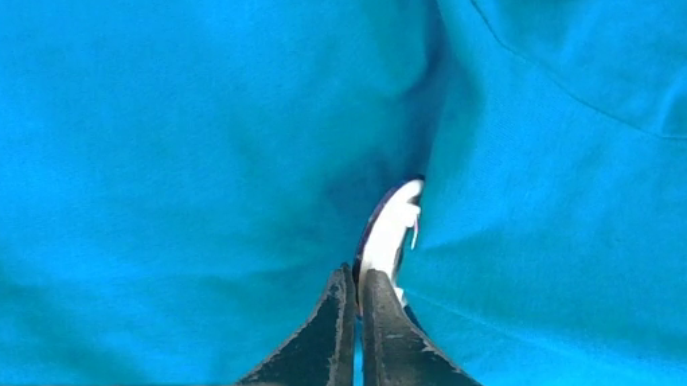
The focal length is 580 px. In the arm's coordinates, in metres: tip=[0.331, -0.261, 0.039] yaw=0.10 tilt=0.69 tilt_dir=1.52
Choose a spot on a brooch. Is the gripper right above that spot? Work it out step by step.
Brooch: at (389, 232)
Where the gripper would land: (353, 262)
Gap right in the picture ≈ 0.009 m
Gap up in the picture ≈ 0.011 m
Picture right, in the arm's axes = (cos(yaw), sin(yaw)) = (cos(0.10), sin(0.10)) = (0.995, 0.100)
Picture up, in the arm's axes = (-sin(yaw), cos(yaw)) = (-0.100, 0.995)
Move = gap right × picture right + gap up × picture up = 0.009 × (0.995, 0.100) + 0.011 × (-0.100, 0.995) = (0.008, 0.012) m
Target = tip + move = (0.331, -0.261) + (0.008, 0.012) = (0.339, -0.249) m
Distance to move = √(0.008² + 0.012²) = 0.014 m
Lined up (within 0.02 m)? 0.014 < 0.02, so yes
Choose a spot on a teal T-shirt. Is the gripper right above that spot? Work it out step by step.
Teal T-shirt: at (58, 89)
Where the gripper would land: (353, 262)
Gap right in the picture ≈ -0.076 m
Gap up in the picture ≈ 0.050 m
Picture right, in the arm's axes = (cos(yaw), sin(yaw)) = (cos(0.10), sin(0.10)) = (0.995, 0.100)
Picture up, in the arm's axes = (-sin(yaw), cos(yaw)) = (-0.100, 0.995)
Move = gap right × picture right + gap up × picture up = -0.076 × (0.995, 0.100) + 0.050 × (-0.100, 0.995) = (-0.081, 0.042) m
Target = tip + move = (0.331, -0.261) + (-0.081, 0.042) = (0.250, -0.219) m
Distance to move = √((-0.081)² + 0.042²) = 0.091 m
Lined up (within 0.02 m)? 0.091 ≥ 0.02, so no
